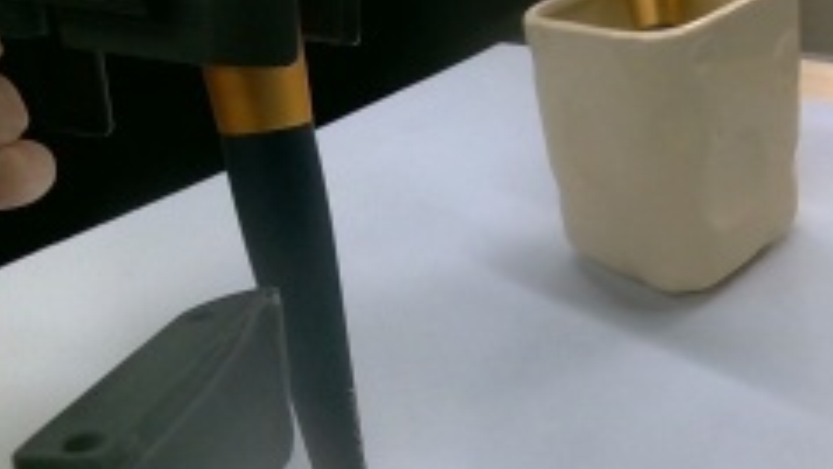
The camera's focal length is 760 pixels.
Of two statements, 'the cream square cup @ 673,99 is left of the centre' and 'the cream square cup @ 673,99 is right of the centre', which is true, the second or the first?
the second
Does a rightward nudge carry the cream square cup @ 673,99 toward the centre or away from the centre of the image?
away from the centre
